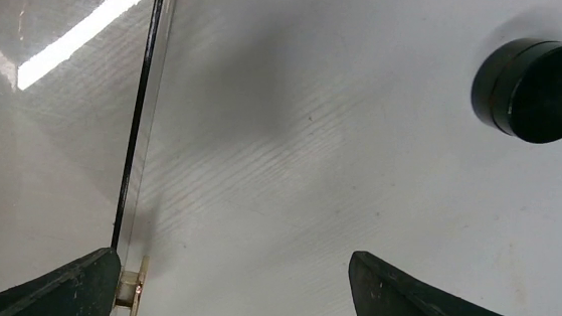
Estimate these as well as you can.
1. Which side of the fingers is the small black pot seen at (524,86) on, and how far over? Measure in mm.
132 mm right
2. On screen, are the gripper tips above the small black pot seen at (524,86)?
no
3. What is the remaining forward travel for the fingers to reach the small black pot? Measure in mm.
77 mm
